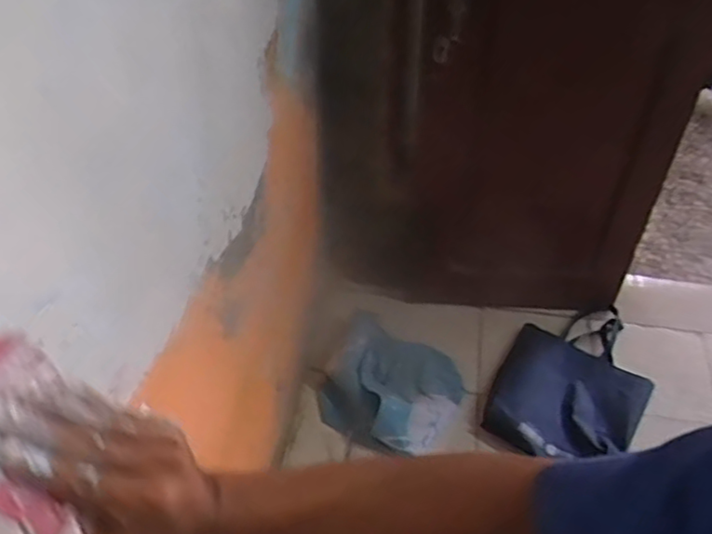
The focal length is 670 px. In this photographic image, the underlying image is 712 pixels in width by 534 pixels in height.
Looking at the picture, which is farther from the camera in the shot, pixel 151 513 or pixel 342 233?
pixel 342 233

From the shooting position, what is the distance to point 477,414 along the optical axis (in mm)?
1662

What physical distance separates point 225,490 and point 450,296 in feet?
5.325

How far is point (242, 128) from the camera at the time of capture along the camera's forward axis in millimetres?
1001

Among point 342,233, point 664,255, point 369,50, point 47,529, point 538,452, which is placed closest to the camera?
point 47,529

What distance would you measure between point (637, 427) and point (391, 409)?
62.2 centimetres

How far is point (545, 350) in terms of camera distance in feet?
6.001

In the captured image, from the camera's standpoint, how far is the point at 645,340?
185.9cm

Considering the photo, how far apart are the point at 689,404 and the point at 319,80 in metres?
1.260

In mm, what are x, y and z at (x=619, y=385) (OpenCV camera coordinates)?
(693, 312, 1753)

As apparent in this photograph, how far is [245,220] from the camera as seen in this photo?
104.4 cm

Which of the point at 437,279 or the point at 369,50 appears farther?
the point at 437,279

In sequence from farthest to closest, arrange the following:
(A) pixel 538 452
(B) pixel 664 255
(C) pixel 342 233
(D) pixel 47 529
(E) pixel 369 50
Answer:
(B) pixel 664 255 > (C) pixel 342 233 > (A) pixel 538 452 > (E) pixel 369 50 > (D) pixel 47 529

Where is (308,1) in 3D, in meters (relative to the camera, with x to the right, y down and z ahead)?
(-0.092, -0.515, 1.289)

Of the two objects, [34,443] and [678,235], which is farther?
[678,235]

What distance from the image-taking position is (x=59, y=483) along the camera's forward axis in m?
0.366

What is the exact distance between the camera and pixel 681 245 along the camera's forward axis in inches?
92.19

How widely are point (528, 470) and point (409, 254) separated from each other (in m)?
1.489

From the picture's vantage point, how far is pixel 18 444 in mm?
359

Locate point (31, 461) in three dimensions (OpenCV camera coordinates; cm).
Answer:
(-17.5, 10.5, 36.0)

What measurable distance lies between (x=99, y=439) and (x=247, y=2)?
2.383 ft

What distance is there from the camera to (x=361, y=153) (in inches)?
64.89

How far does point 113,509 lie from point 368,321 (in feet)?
4.838
